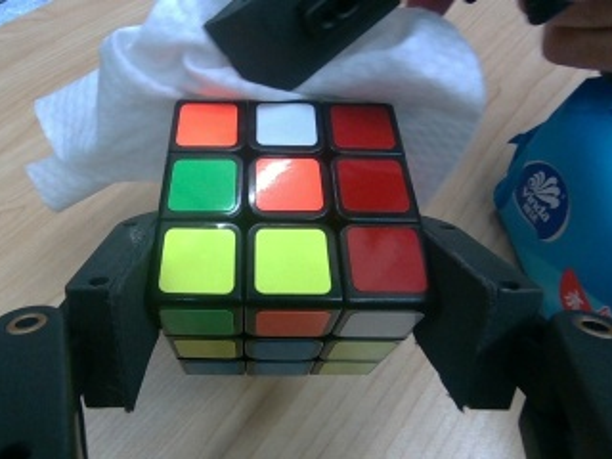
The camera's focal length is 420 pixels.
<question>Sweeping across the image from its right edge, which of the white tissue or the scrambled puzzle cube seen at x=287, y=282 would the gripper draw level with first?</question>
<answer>The white tissue.</answer>
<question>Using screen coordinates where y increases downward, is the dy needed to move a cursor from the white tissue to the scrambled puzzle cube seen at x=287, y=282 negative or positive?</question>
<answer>Positive.</answer>
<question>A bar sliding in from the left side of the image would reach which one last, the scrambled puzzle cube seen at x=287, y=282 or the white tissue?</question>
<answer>The white tissue.</answer>
